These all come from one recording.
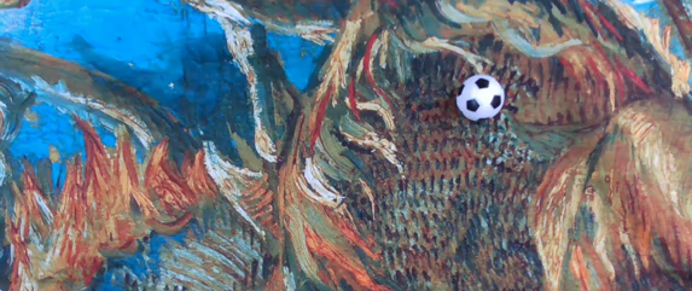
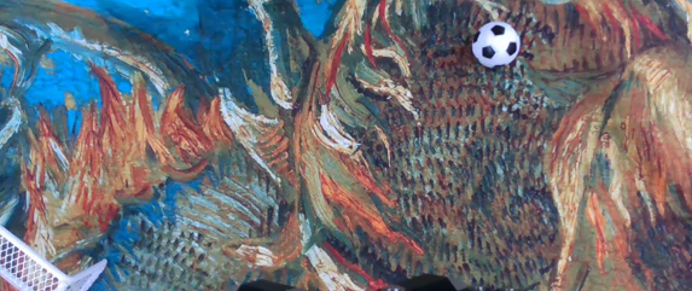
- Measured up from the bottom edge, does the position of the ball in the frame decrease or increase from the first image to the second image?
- increase
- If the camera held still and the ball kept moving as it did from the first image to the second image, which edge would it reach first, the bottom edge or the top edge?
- the top edge
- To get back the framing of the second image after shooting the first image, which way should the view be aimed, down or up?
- down
